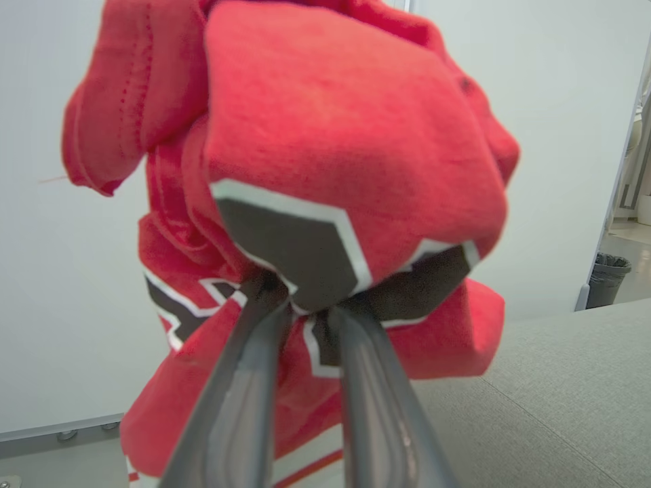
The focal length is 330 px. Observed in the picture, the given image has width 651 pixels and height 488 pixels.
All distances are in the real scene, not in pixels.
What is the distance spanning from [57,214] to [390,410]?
0.651m

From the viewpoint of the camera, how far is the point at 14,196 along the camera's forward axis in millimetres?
477

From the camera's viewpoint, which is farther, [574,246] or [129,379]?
[574,246]

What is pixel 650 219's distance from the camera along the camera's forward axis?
375.4 centimetres

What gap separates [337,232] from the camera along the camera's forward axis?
2.51 inches

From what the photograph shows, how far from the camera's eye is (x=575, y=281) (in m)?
1.306

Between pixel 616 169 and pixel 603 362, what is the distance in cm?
100.9

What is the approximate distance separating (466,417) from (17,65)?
2.805 feet

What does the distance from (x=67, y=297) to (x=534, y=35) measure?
1247 mm

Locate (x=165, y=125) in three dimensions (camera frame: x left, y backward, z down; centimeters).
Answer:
(4.0, -7.9, -3.0)

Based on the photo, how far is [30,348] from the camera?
548 millimetres

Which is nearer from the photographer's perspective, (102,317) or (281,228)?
(281,228)

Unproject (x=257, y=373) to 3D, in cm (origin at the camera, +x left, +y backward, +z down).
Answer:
(1.3, -6.5, 2.5)

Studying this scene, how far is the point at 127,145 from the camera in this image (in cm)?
8.1

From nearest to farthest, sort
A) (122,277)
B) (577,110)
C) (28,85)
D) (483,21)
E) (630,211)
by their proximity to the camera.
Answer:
(28,85), (122,277), (483,21), (577,110), (630,211)

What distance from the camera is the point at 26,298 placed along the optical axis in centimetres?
52.4

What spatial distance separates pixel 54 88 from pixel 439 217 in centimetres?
64.1

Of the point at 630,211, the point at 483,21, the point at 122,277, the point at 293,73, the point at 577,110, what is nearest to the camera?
the point at 293,73

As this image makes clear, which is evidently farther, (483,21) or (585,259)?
(585,259)

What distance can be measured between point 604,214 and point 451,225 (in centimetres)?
153.0

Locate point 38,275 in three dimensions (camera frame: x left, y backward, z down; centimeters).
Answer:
(49.5, -52.4, 5.6)

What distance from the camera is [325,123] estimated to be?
0.057m

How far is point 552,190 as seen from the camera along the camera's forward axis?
1.088 m
